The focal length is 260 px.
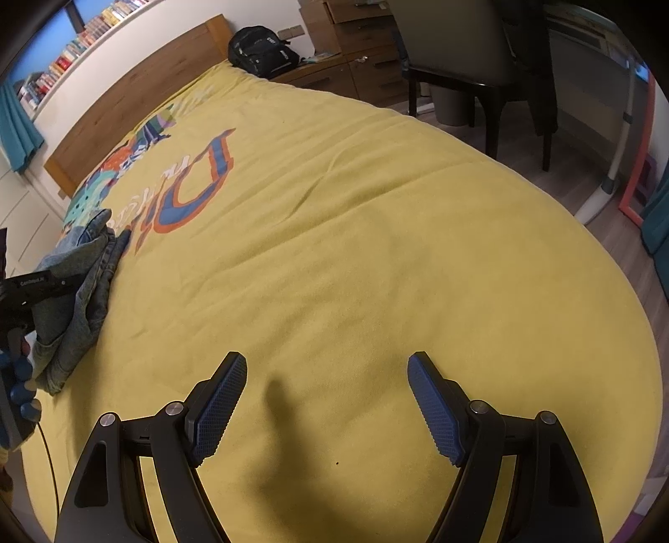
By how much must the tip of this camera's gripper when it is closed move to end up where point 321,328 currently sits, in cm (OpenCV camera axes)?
(-0.5, -1.4, 0.8)

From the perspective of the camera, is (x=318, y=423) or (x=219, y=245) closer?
(x=318, y=423)

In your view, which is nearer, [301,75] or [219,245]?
[219,245]

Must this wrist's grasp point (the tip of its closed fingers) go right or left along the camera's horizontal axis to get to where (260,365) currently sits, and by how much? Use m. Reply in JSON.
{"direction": "left", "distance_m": 0.040}

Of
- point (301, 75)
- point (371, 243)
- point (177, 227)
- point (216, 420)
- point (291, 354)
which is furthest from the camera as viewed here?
point (301, 75)

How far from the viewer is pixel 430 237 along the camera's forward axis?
148mm

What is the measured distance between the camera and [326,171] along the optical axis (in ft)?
0.693

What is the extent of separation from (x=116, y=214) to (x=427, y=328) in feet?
2.095

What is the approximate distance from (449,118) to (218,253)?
139.7cm

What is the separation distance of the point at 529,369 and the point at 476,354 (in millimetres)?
31

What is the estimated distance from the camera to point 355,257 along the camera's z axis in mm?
155

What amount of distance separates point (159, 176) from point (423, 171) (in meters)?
0.517

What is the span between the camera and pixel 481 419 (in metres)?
0.064

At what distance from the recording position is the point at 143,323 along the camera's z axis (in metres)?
0.184

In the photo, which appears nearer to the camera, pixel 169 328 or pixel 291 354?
pixel 291 354

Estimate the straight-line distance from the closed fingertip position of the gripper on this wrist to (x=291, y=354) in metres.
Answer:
0.022

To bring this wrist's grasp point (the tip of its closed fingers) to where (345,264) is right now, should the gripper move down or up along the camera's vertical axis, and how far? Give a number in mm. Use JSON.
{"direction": "up", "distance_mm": 49}

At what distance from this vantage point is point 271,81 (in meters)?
1.028

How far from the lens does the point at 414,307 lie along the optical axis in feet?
0.422

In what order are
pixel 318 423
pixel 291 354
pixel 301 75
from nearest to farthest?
pixel 318 423 → pixel 291 354 → pixel 301 75

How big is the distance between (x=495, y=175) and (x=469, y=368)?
155 mm

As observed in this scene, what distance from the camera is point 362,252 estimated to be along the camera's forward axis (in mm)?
155

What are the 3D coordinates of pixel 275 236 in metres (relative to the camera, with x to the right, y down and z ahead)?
(-0.040, -0.036, 0.185)

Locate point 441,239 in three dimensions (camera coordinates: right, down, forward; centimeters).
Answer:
(6.8, -2.8, 14.5)

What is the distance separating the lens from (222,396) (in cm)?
8.6

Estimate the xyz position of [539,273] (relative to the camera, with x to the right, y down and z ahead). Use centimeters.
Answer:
(12.3, -0.7, 11.4)
